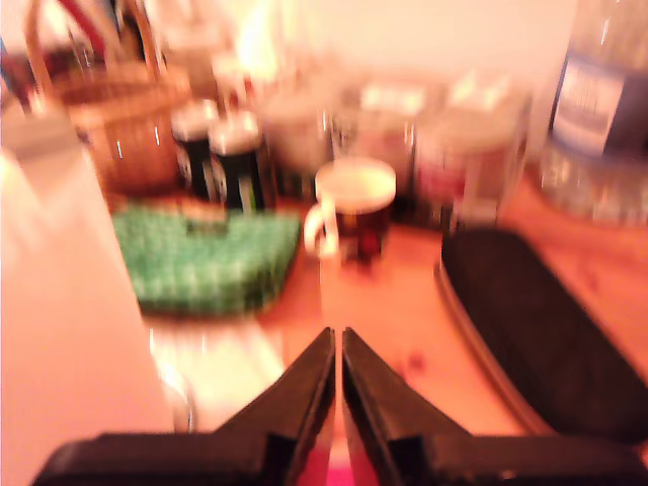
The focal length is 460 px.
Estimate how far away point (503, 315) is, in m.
0.363
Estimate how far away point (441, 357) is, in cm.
38.3
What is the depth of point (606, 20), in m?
0.447
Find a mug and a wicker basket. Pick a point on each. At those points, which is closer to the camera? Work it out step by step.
Mug: at (354, 186), depth: about 48.7 cm
Wicker basket: at (119, 105), depth: about 55.5 cm
Comparison: 48.7 < 55.5
Closer: mug
